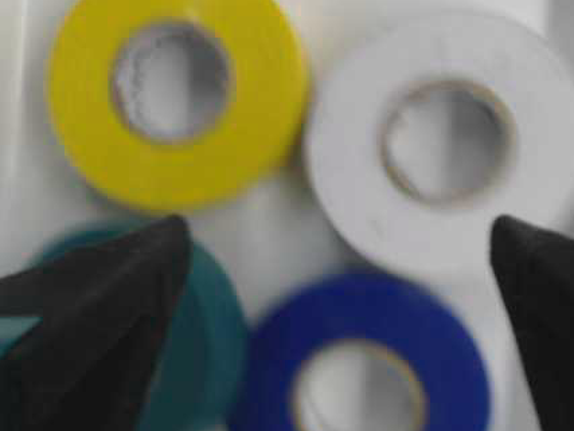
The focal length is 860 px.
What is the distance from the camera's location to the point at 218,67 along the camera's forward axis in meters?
0.263

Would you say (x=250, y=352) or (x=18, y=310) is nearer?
(x=18, y=310)

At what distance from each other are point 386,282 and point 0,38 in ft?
0.464

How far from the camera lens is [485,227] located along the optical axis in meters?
0.236

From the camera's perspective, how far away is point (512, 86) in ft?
0.767

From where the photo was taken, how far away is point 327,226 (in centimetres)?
26.0

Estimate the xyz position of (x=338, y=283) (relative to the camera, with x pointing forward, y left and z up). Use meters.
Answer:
(0.243, -0.014, -0.019)

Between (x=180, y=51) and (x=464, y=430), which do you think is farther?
(x=180, y=51)

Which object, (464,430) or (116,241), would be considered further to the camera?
(464,430)

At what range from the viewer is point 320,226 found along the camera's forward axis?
26.0 cm

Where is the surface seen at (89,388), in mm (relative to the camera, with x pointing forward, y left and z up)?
(137, 31, -27)

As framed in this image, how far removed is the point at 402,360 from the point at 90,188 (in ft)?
0.358

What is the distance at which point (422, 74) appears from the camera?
0.237 meters

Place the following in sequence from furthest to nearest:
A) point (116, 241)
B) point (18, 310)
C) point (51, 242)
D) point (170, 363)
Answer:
point (51, 242)
point (170, 363)
point (116, 241)
point (18, 310)

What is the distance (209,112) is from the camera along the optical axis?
0.264 metres

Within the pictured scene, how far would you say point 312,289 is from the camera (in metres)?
0.244

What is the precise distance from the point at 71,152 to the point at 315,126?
0.071 metres

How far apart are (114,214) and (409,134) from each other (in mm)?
94

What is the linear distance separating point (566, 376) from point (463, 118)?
0.129 metres

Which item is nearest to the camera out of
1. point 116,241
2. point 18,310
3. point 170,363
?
point 18,310

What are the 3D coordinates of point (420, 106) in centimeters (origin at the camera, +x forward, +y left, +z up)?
(25.4, -3.9, 3.2)

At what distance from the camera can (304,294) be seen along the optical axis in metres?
0.244

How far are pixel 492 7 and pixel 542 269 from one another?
13.8cm
